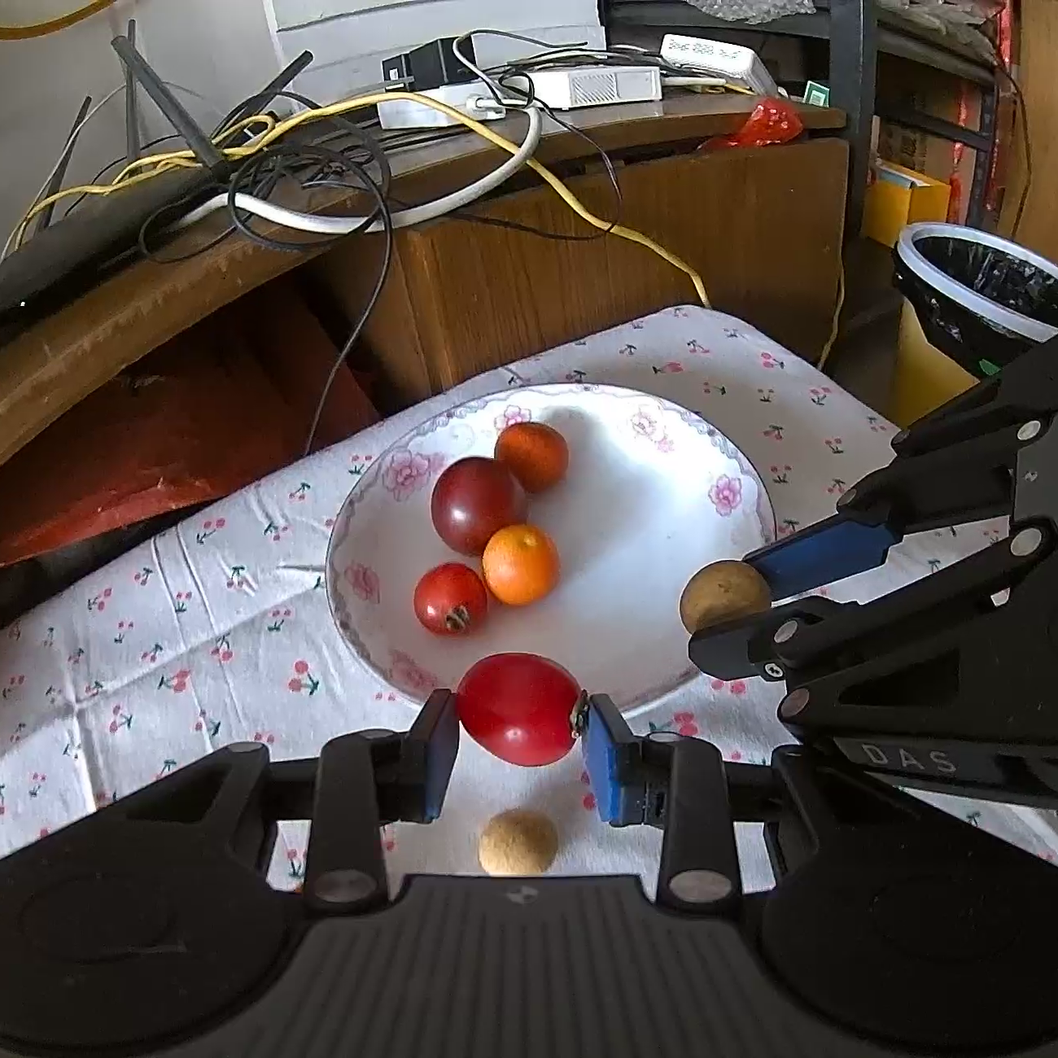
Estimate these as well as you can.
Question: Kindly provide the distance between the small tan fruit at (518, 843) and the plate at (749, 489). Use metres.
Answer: 0.162 m

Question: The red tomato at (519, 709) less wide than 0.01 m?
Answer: no

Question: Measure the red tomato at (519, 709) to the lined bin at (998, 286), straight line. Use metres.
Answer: 0.751 m

